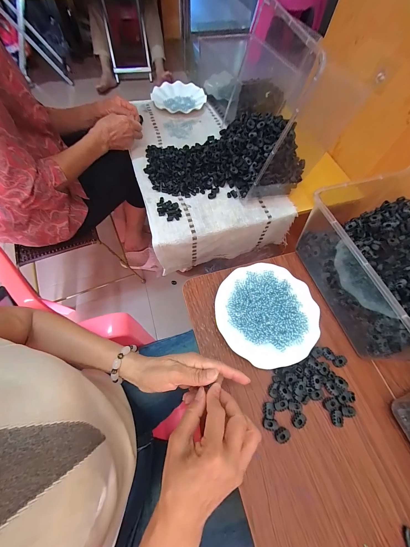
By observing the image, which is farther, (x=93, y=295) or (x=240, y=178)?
(x=93, y=295)

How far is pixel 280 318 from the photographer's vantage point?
385 mm

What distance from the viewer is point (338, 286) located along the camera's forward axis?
16.21 inches

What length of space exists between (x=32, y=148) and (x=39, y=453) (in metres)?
0.592

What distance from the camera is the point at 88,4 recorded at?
119.4 centimetres

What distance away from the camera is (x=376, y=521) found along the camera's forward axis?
294mm

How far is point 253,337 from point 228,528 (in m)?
0.315

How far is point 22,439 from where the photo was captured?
0.631ft

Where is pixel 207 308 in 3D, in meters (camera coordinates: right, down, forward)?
(0.005, 0.067, 0.415)

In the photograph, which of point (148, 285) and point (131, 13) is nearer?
point (148, 285)

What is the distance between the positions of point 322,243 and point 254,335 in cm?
22.4

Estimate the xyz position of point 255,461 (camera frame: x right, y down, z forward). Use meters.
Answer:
(0.073, 0.270, 0.315)

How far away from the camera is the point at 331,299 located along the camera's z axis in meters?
0.418

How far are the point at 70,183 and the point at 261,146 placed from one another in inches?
19.41

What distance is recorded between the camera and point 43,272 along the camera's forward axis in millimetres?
916

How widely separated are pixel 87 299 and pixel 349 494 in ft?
3.134

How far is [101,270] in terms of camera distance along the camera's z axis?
1.005 metres

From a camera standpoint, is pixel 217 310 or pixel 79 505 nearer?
pixel 79 505

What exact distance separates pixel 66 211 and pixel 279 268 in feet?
1.836

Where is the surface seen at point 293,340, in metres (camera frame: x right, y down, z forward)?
(0.151, 0.114, 0.375)

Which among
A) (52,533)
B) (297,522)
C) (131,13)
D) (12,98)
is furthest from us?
(131,13)

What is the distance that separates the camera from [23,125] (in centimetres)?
46.7

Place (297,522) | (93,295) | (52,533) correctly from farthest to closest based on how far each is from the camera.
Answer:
1. (93,295)
2. (297,522)
3. (52,533)
